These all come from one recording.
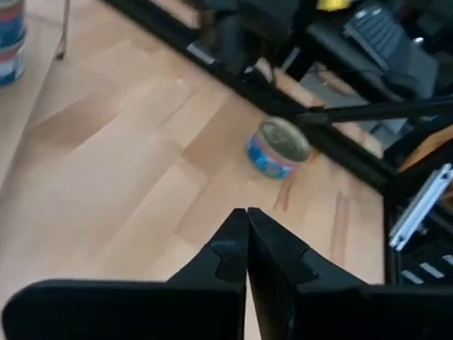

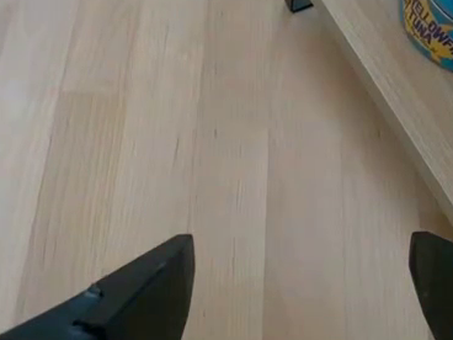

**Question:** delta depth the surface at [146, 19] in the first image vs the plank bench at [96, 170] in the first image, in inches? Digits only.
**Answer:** 8.0

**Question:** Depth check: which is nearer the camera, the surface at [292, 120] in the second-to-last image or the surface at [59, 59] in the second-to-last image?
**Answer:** surface at [59, 59] in the second-to-last image

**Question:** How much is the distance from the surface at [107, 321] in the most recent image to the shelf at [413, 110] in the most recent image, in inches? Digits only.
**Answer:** 7.9

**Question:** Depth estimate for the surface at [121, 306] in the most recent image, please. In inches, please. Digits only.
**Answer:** 2.7

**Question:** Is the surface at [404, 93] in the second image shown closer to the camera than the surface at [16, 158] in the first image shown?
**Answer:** Yes

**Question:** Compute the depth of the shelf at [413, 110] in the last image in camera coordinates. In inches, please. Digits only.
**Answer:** 8.3

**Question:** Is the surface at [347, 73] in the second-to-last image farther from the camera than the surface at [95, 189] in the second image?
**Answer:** Yes

